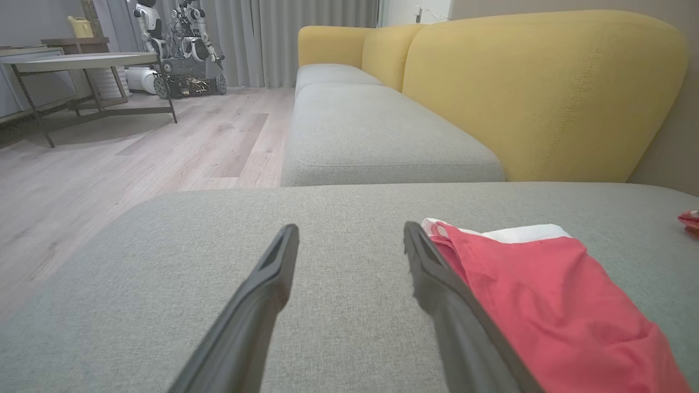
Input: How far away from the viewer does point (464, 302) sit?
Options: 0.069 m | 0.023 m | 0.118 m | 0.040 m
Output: 0.069 m
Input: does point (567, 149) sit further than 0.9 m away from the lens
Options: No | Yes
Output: No
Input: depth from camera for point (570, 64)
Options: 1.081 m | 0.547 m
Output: 0.547 m
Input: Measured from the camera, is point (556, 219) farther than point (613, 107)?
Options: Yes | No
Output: No
